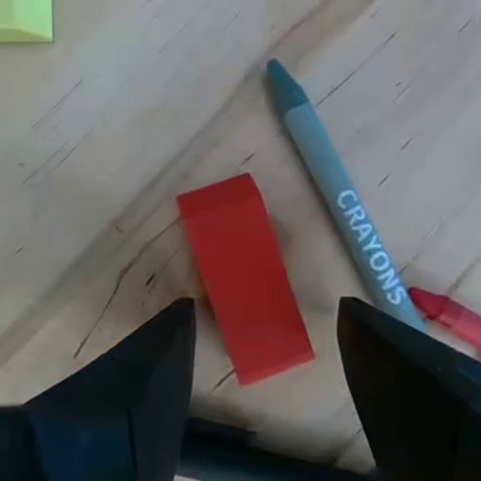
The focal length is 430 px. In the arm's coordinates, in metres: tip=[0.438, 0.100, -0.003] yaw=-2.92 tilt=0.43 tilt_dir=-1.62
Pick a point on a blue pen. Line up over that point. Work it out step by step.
Blue pen: at (381, 279)
Going straight down, the gripper lands at: (274, 314)
Offset right in the image: about 0.029 m
Offset up in the image: about 0.009 m
Image right, in the arm's axes = (cos(yaw), sin(yaw)) = (cos(-2.92), sin(-2.92)) = (-0.976, -0.220)
Image up, in the arm's axes = (-sin(yaw), cos(yaw)) = (0.220, -0.976)
Move = offset right * image right + offset up * image up = 0.029 * (-0.976, -0.220) + 0.009 * (0.220, -0.976) = (-0.026, -0.015) m
Goal = tip + move = (0.438, 0.100) + (-0.026, -0.015) = (0.412, 0.085) m
Length of the move = sqrt((-0.026)^2 + (-0.015)^2) = 0.030 m
Lined up already (within 0.02 m)? 0.030 >= 0.02, so no
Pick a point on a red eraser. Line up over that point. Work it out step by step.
Red eraser: at (225, 214)
Going straight down, the gripper lands at: (274, 314)
Offset right in the image: about -0.014 m
Offset up in the image: about 0.025 m
Image right, in the arm's axes = (cos(yaw), sin(yaw)) = (cos(-2.92), sin(-2.92)) = (-0.976, -0.220)
Image up, in the arm's axes = (-sin(yaw), cos(yaw)) = (0.220, -0.976)
Move = offset right * image right + offset up * image up = -0.014 * (-0.976, -0.220) + 0.025 * (0.220, -0.976) = (0.019, -0.021) m
Goal = tip + move = (0.438, 0.100) + (0.019, -0.021) = (0.457, 0.079) m
Length of the move = sqrt(0.019^2 + (-0.021)^2) = 0.028 m
Lined up already (within 0.02 m)? 0.028 >= 0.02, so no
